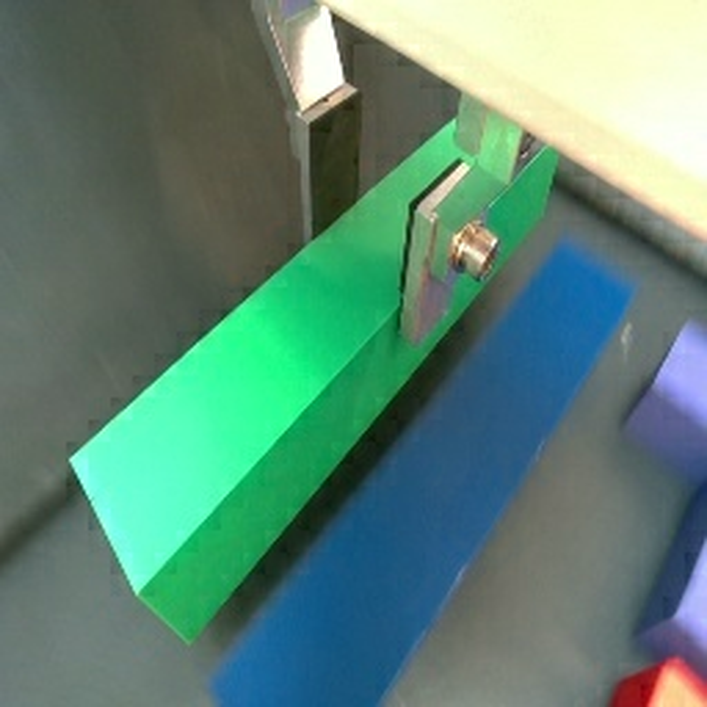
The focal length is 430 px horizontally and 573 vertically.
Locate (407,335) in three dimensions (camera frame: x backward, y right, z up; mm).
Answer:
(-159, 23, 6)

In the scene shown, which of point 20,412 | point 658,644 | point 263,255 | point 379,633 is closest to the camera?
point 379,633

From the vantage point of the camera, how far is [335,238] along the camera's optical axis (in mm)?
176

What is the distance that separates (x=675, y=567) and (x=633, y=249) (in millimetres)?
150

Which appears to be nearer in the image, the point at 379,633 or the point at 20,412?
the point at 379,633

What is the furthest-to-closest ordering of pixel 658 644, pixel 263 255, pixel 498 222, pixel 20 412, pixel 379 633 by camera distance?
pixel 263 255, pixel 498 222, pixel 20 412, pixel 658 644, pixel 379 633

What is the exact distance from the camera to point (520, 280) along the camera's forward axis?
241mm

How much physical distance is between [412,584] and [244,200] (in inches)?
6.08

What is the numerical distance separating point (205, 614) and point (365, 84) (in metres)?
0.222

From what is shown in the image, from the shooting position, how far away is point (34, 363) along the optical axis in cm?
16.9

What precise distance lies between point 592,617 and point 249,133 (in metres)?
0.217

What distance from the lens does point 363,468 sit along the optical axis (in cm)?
18.9

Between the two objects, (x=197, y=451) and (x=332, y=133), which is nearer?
(x=197, y=451)

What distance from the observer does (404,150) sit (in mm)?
268

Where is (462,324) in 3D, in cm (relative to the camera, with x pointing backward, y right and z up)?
(-22.6, 6.1, 1.3)

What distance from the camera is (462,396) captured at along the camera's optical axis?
0.532ft

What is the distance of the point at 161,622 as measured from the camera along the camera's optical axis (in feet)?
0.525

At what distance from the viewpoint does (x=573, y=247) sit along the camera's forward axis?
200 mm

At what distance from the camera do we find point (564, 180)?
0.273m

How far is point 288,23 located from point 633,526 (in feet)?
0.634

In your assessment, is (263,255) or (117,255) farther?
(263,255)

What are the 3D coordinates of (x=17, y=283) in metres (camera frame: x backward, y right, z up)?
(-0.166, -0.127, 0.021)

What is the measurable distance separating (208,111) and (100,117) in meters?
0.046
